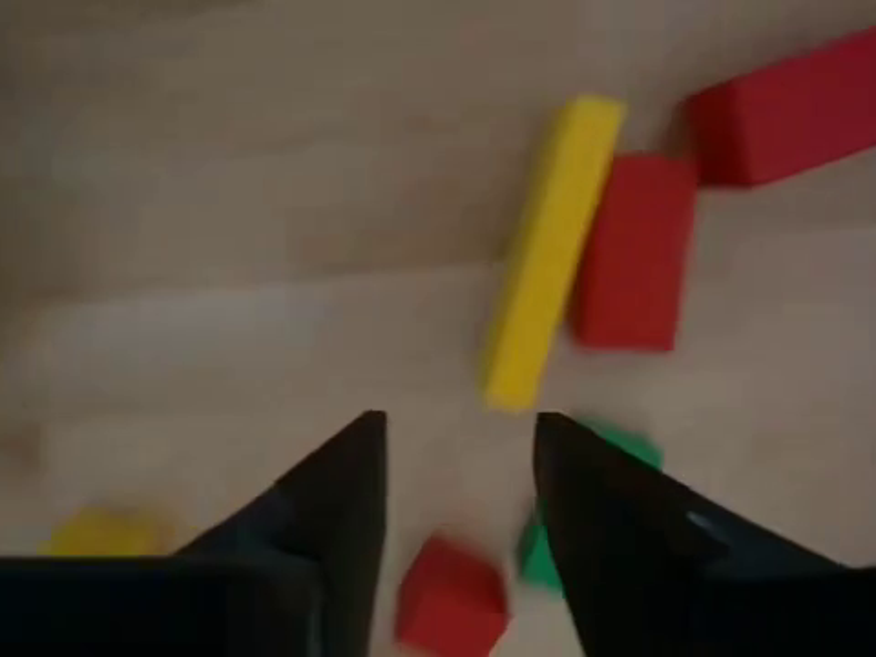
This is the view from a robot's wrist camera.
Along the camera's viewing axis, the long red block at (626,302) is 0.179 meters out.
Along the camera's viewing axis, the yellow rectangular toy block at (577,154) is 0.158 meters out.
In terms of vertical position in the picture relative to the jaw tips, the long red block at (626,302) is further up.
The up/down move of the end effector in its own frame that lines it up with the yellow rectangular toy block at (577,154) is 0.044 meters up.
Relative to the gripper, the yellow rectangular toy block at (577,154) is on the right.
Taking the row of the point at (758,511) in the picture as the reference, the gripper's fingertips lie above it.
